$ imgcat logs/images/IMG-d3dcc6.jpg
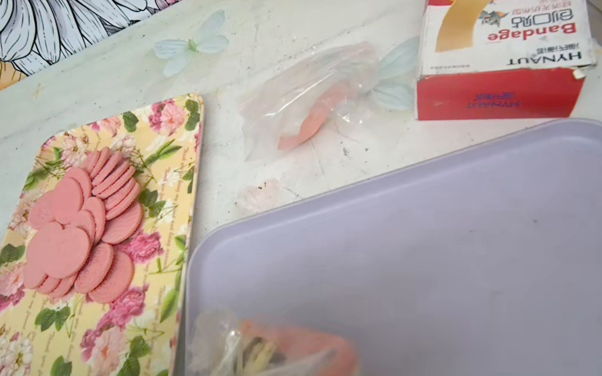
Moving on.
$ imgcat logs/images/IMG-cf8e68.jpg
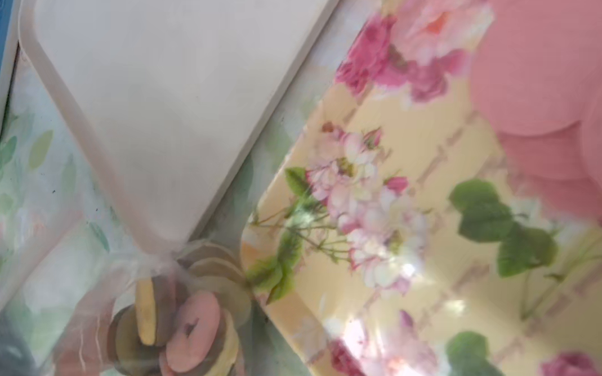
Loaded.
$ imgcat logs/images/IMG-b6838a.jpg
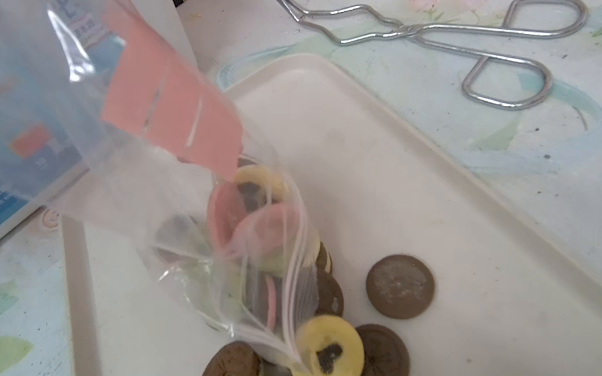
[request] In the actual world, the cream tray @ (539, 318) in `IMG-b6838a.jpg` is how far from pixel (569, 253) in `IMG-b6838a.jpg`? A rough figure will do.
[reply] Roughly 30 mm
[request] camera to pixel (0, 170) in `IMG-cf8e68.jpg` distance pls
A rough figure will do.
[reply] Roughly 406 mm
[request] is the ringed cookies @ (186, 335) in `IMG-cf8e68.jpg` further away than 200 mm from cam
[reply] No
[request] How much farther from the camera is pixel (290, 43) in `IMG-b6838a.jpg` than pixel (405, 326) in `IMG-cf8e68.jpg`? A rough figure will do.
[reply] 180 mm
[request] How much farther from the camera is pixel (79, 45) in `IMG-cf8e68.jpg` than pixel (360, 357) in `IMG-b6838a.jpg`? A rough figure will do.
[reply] 172 mm
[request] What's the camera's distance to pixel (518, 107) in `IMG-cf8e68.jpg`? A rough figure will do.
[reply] Roughly 128 mm
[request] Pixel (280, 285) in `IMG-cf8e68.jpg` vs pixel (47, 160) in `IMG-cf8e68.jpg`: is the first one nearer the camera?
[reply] Yes
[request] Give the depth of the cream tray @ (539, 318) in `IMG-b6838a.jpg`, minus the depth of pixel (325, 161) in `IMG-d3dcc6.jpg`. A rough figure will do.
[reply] -162 mm
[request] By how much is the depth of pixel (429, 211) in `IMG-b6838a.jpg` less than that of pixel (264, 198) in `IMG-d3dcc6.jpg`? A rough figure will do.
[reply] 117 mm
